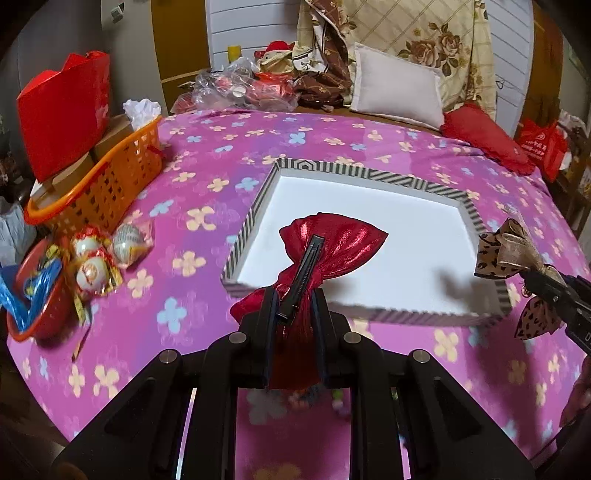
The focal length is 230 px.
Comparing the spot at pixel [349, 274] and the spot at pixel [470, 137], the more distant object is the spot at pixel [470, 137].
Comparing the spot at pixel [325, 70] and the spot at pixel [382, 264], the more distant object is the spot at pixel [325, 70].
Comparing the spot at pixel [420, 162] and the spot at pixel [436, 195], the more distant object is the spot at pixel [420, 162].
From the viewpoint of this photo, the spot at pixel [298, 65] is seventy-one centimetres away.
